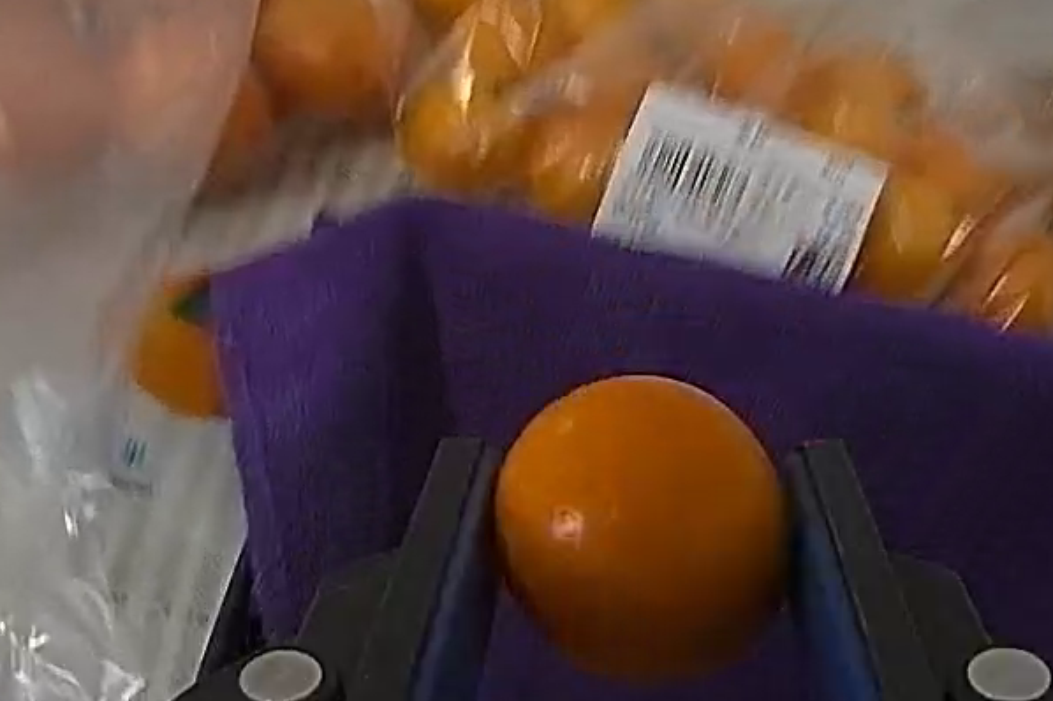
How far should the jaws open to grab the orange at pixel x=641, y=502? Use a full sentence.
The breadth of the orange at pixel x=641, y=502 is about 2.9 centimeters.
